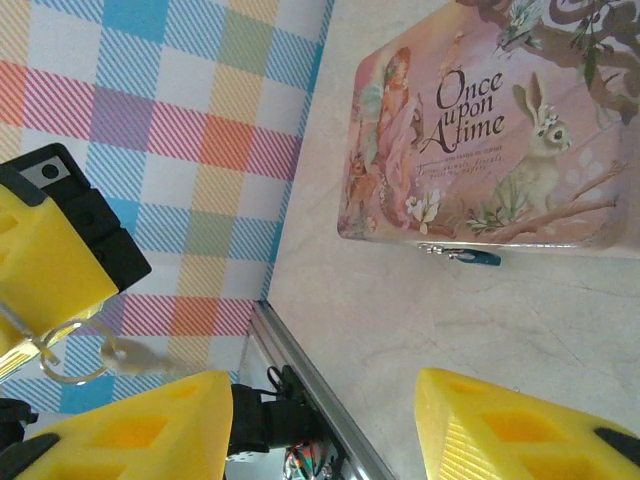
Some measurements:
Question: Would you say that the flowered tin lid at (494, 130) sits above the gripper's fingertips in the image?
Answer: Yes

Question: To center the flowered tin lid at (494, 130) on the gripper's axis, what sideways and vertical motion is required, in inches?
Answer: Right: 4.2 inches; up: 1.1 inches

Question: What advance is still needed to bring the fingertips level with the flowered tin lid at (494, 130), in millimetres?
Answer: 177 millimetres

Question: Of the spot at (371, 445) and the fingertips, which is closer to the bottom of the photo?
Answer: The spot at (371, 445)

